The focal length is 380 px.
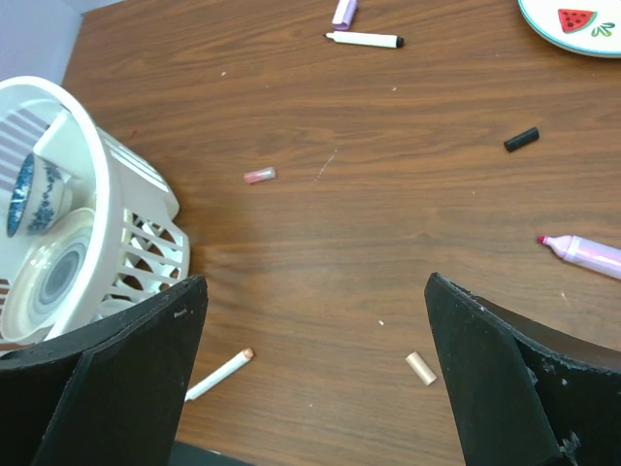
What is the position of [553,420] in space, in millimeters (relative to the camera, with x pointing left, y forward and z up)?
(-43, 68, -33)

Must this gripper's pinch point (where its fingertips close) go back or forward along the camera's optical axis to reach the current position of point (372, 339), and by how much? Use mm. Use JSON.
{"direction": "forward", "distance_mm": 234}

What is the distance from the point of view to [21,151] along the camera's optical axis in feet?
1.875

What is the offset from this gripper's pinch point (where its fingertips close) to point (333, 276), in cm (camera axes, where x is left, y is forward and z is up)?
(-1.8, 26.6, -2.2)

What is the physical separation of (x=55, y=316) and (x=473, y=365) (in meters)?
0.505

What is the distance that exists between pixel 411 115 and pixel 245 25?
12.44 inches

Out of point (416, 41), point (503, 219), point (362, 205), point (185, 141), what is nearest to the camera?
point (503, 219)

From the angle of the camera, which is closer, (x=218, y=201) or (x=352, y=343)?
(x=352, y=343)

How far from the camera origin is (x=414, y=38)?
45.7cm

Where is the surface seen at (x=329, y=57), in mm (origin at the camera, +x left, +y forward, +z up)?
(-15, 497, 237)

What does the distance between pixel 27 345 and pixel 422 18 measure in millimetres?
621

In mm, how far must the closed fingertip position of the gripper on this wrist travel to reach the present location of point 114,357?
80

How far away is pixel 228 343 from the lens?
44.2 centimetres

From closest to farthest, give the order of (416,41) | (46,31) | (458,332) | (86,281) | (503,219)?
(458,332) → (86,281) → (503,219) → (416,41) → (46,31)

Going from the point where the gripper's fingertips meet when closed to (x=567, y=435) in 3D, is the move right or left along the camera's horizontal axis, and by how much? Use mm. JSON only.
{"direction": "right", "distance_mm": 45}

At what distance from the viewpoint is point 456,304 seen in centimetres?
11.7

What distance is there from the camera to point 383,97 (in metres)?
0.451

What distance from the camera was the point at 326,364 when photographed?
39.3 centimetres

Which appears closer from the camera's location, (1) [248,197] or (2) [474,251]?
(2) [474,251]

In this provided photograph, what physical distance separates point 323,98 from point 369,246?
0.205 meters

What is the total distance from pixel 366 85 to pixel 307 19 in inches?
6.10

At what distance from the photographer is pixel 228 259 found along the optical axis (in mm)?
473

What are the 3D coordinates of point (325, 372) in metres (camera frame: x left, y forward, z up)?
(-0.007, 0.392, -0.137)

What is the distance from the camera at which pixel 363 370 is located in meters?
0.378

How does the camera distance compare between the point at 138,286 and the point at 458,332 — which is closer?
the point at 458,332

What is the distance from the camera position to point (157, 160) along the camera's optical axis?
56.7cm

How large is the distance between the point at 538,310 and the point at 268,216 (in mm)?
302
